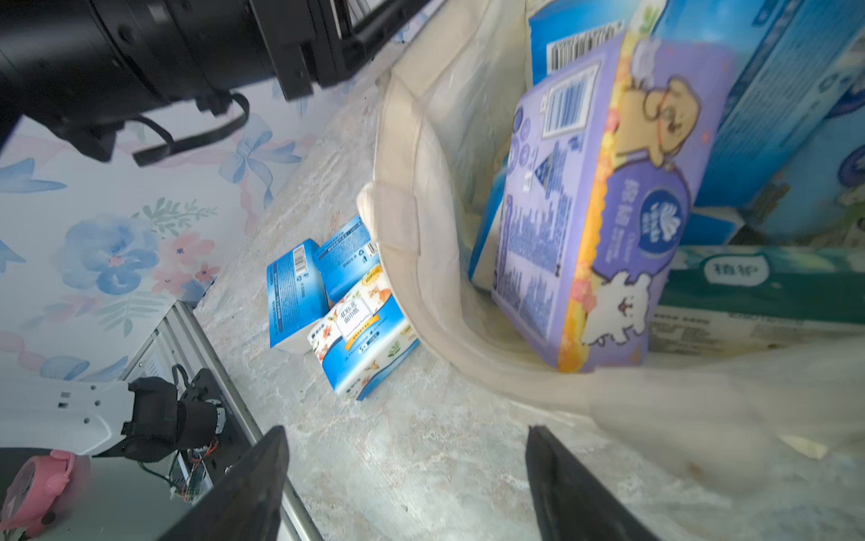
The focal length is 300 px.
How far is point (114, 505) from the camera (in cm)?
51.2
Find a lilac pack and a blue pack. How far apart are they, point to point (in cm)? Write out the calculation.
Lilac pack: pixel (617, 122), depth ≈ 12.6 cm
Blue pack: pixel (295, 284), depth ≈ 44.1 cm
Offset across the image ≈ 26.7 cm
Depth offset = 44.1 − 12.6 = 31.5 cm
Distance = √(offset across the image² + depth offset²) = √(26.7² + 31.5²) = 41.3 cm
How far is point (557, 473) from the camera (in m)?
0.075
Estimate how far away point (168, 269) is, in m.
0.635
